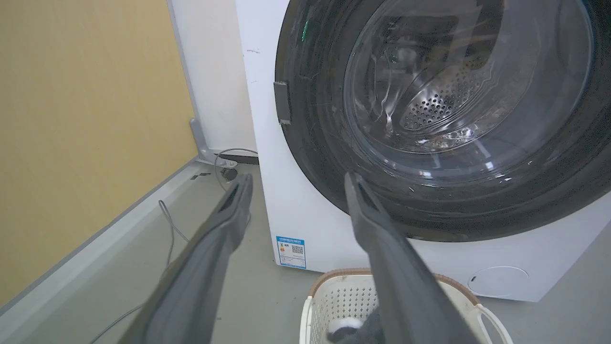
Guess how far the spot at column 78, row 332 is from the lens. It's about 52.3 cm away.
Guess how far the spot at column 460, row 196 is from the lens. It's about 37.0 cm away.
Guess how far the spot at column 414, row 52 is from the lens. It's about 33.5 cm away.
